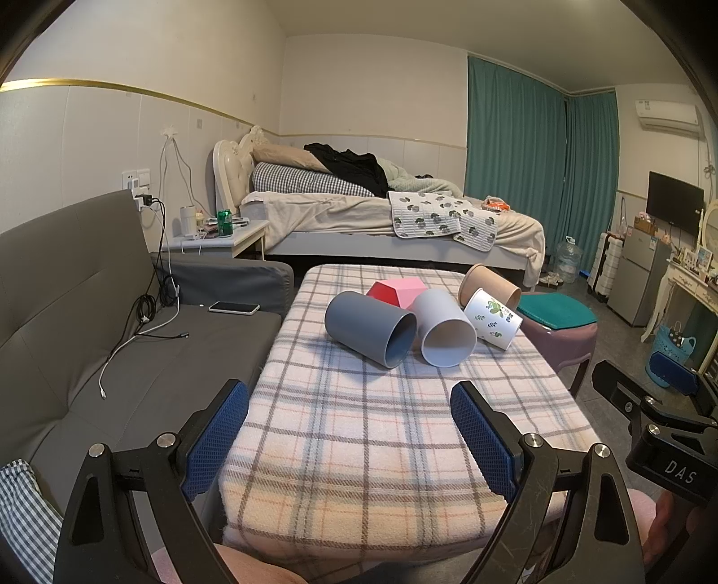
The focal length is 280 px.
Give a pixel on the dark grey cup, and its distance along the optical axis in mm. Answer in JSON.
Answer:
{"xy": [370, 328], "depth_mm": 309}

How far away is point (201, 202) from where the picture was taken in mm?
1310

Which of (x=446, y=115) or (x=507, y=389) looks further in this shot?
(x=446, y=115)

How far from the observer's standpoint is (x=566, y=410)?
0.795 ft

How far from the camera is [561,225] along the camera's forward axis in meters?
2.783

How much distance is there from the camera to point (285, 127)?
2.450 metres

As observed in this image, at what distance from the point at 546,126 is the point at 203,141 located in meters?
3.742

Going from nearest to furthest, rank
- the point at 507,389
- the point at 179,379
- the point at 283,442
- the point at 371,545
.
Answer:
the point at 371,545, the point at 283,442, the point at 507,389, the point at 179,379

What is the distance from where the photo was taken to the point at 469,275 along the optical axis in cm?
43.8

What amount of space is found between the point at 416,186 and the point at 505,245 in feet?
2.429

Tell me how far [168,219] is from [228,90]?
1.063 metres

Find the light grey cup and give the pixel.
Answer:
(442, 326)

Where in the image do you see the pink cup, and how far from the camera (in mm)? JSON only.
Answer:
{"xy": [395, 291], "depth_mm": 393}

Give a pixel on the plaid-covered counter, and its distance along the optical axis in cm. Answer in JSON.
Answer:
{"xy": [359, 449], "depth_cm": 22.2}

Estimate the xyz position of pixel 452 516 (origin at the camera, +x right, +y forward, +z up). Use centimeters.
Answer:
(8.0, 15.7, -16.1)

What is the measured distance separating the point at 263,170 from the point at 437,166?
1967 mm

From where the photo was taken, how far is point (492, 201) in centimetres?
179.4

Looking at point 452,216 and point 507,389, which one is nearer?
point 507,389

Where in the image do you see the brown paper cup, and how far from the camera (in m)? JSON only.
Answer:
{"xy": [487, 281], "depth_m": 0.417}

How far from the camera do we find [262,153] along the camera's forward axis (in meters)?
1.649

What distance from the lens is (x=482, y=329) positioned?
35.9 cm

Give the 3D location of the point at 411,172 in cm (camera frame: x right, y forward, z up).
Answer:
(67.9, 268.3, 145.8)
